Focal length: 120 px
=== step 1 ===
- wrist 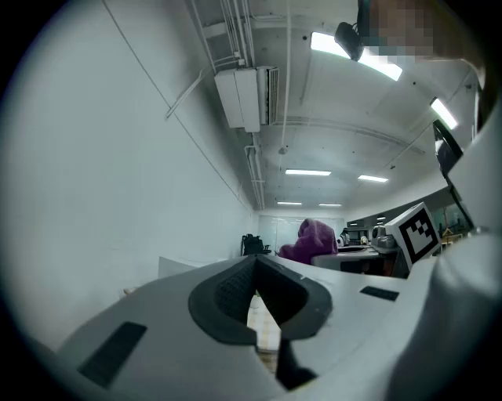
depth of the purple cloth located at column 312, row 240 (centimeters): 16
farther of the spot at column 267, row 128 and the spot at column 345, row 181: spot at column 345, row 181
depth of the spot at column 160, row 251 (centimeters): 80
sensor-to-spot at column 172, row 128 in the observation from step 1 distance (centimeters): 85
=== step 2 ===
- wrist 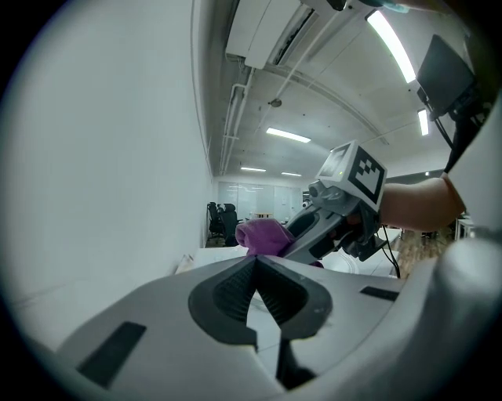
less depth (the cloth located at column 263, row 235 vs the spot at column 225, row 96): cloth located at column 263, row 235
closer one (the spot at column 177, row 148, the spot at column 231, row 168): spot at column 177, row 148
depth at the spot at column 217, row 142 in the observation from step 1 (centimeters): 181
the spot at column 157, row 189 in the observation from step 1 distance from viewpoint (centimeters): 79
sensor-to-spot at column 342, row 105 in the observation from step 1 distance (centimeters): 150
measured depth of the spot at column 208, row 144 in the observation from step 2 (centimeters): 243
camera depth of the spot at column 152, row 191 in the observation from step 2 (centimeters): 46
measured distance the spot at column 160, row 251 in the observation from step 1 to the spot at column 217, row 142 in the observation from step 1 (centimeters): 173
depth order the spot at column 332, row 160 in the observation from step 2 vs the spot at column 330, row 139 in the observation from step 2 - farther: spot at column 330, row 139 in the observation from step 2
